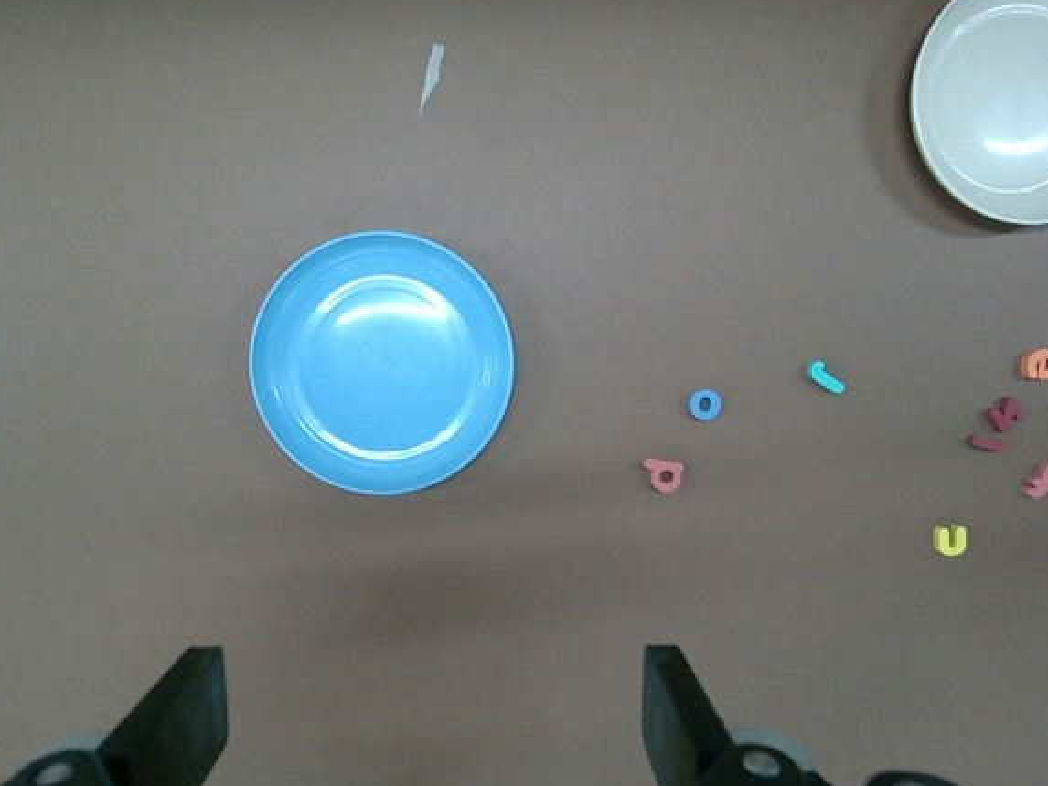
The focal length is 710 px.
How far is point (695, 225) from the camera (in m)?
0.557
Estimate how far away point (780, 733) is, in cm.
59.1
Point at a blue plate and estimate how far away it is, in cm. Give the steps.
Pixel: (379, 357)
Edges: (249, 363), (513, 363)
Apparent size = 513 - 249 = 264 px
Real size ≈ 19.7 cm
Distance = focal length * real size / apparent size = 710 * 19.7 / 264 = 53.0 cm
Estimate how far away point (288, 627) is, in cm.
56.7
